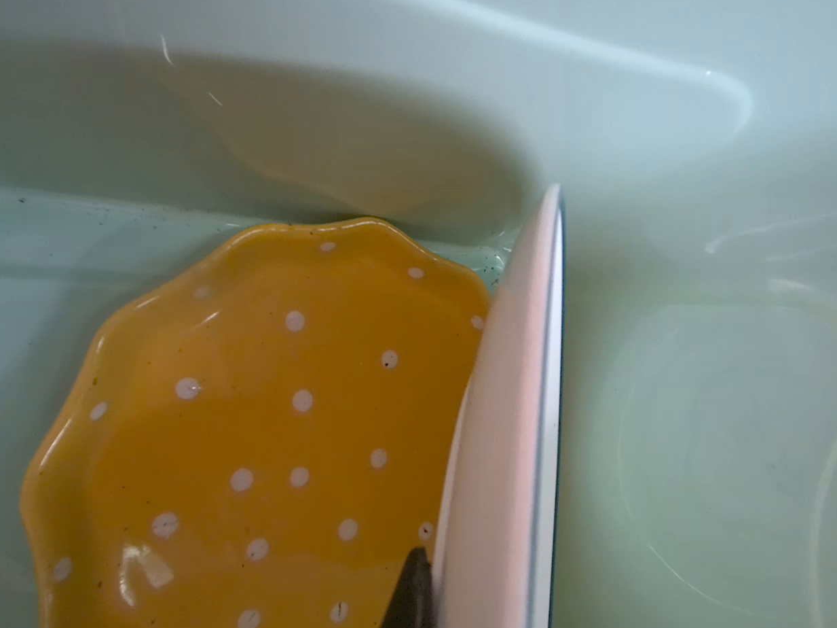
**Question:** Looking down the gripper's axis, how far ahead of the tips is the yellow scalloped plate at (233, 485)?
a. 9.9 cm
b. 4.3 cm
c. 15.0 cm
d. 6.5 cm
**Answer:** d.

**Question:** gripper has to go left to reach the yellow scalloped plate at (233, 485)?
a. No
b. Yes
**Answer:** b.

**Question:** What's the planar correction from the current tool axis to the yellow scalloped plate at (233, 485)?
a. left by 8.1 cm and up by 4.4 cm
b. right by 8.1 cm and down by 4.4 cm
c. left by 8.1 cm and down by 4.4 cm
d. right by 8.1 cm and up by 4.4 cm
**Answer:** c.

